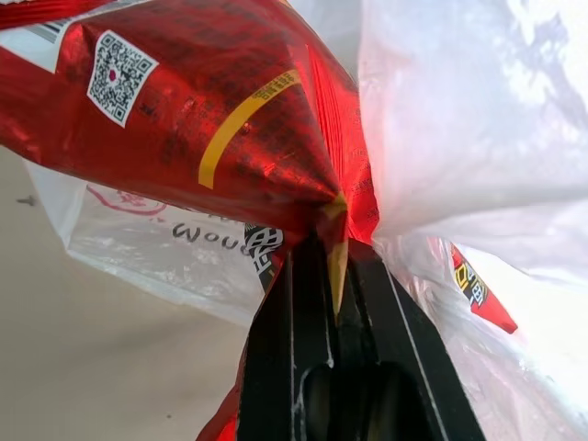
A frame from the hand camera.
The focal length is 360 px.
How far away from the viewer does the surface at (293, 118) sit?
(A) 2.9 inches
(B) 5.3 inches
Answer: (A) 2.9 inches
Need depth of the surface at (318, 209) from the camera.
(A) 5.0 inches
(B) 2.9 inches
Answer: (B) 2.9 inches
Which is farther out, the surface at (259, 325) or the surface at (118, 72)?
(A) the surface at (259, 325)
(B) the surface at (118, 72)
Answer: (B) the surface at (118, 72)
